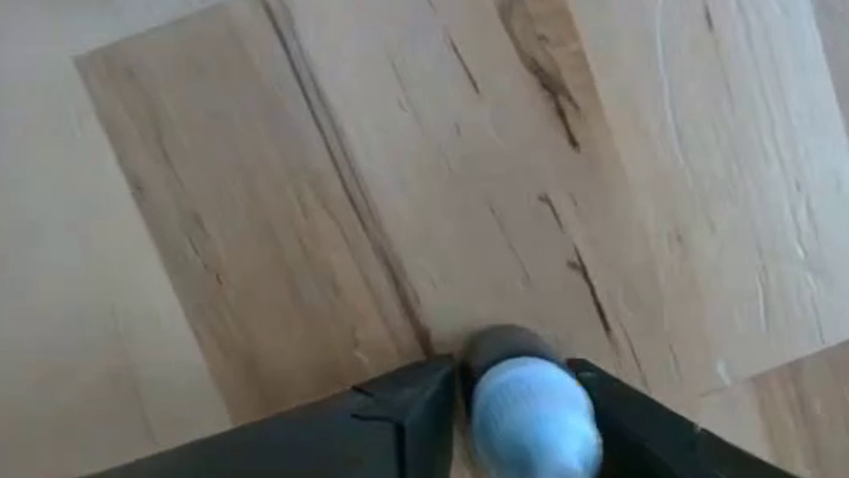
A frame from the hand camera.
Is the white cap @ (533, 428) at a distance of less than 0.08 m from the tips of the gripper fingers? yes
